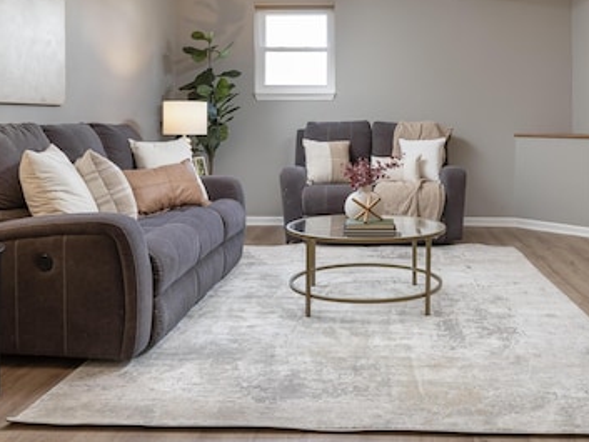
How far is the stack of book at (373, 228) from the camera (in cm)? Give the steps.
Edge pixels: (343, 229), (396, 227)
Physical size: about 28.3 cm
Size in pixels = sqrt((396 - 343)^2 + (229 - 227)^2) = 53 px
Focal length: about 650 px
Depth = focal length * physical size / size in pixels = 650 * 28.3 / 53 = 347.1 cm
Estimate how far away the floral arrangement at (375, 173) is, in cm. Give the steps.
Edge pixels: (344, 170), (399, 167)
Physical size: about 31.7 cm
Size in pixels = sqrt((399 - 344)^2 + (170 - 167)^2) = 55 px
Depth = focal length * physical size / size in pixels = 650 * 31.7 / 55 = 374.6 cm
